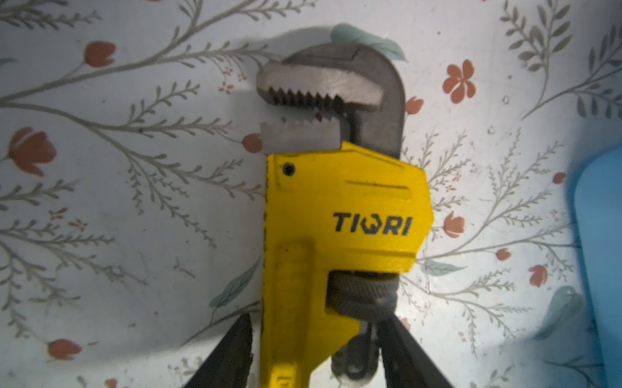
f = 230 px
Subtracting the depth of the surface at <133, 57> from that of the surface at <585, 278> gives 3.1 cm.
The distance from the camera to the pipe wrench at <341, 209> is 7.7 cm.
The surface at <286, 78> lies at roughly 7.4 cm from the camera.
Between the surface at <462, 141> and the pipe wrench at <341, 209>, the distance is 7.0 cm.
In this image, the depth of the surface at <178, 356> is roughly 10.1 cm.
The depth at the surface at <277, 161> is 7.5 cm.
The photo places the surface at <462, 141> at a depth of 10.3 cm.
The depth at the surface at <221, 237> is 9.7 cm.
